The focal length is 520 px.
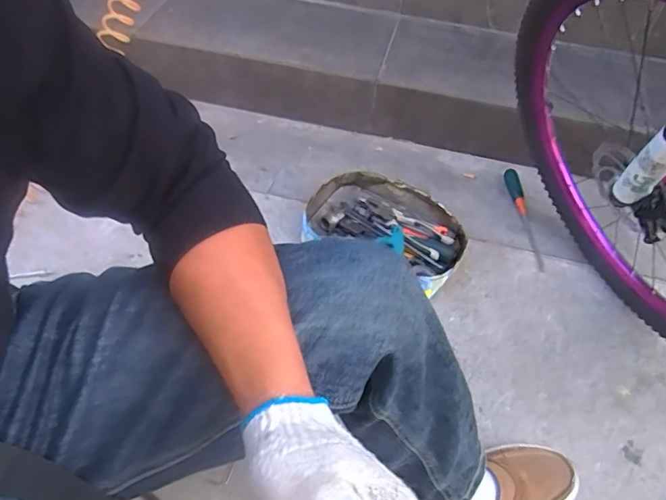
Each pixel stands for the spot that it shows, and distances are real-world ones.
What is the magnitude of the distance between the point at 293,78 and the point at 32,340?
94.6 cm

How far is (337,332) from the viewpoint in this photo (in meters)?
0.397

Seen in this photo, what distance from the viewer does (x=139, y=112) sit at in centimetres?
34.5

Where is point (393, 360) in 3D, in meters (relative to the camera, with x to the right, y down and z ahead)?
(0.048, 0.088, 0.409)

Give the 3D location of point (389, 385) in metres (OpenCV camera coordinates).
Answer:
(0.047, 0.113, 0.428)

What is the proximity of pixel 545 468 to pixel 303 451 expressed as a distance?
59.4 centimetres

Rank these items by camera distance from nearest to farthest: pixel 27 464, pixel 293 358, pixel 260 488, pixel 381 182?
pixel 260 488
pixel 293 358
pixel 27 464
pixel 381 182

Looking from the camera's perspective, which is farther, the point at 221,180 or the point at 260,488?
the point at 221,180

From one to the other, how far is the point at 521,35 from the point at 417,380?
26.76 inches

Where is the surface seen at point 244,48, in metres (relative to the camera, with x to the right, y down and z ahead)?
(-0.217, -0.497, 1.269)

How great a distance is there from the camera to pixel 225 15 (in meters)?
1.364

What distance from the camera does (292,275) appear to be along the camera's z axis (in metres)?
0.417

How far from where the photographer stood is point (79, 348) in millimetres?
420

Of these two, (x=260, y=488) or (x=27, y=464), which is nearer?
(x=260, y=488)

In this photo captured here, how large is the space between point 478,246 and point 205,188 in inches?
30.84

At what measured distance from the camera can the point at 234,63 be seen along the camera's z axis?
125.3 centimetres

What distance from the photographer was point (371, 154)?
1.244 meters

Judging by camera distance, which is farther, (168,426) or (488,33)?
(488,33)

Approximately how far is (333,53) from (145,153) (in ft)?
3.159

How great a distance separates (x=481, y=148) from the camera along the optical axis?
1.190 metres

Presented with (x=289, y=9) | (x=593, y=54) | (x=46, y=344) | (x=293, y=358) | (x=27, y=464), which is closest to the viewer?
(x=293, y=358)

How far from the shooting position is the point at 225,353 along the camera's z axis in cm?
34.4

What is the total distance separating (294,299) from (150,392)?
0.451ft
